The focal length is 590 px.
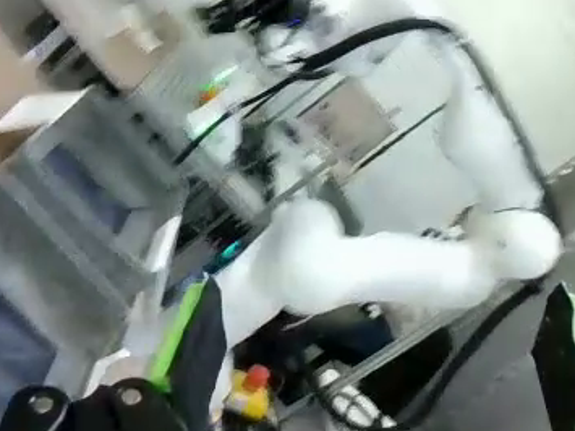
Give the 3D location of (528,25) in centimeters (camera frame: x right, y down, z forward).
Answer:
(157.2, -123.0, 347.1)

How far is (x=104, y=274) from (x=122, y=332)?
0.326ft

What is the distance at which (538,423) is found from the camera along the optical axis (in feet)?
8.403

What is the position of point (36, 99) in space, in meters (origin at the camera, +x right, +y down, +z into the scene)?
(-0.364, -0.158, 0.784)

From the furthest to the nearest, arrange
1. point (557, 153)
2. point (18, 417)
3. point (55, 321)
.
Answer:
point (557, 153) > point (55, 321) > point (18, 417)

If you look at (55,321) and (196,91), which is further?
(196,91)

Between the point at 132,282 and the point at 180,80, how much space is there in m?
1.703

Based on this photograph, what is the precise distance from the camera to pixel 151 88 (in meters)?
1.937

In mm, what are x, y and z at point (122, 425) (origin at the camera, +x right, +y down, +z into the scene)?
(-29, 37, 95)

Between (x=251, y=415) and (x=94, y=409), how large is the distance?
1.001 metres

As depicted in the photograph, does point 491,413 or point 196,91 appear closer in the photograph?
point 196,91

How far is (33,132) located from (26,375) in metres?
0.307

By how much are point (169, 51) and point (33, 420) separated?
2.443m

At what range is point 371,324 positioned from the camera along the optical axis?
2.524 meters

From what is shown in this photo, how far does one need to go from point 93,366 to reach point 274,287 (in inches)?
12.96

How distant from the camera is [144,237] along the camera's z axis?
0.856 metres

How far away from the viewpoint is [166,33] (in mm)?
2484

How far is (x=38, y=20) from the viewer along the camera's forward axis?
3053 millimetres

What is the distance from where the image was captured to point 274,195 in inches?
86.22

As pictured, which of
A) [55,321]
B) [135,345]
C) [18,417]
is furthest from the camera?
[135,345]

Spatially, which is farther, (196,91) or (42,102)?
(196,91)

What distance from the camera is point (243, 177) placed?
211.2 centimetres

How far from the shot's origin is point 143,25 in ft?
7.496
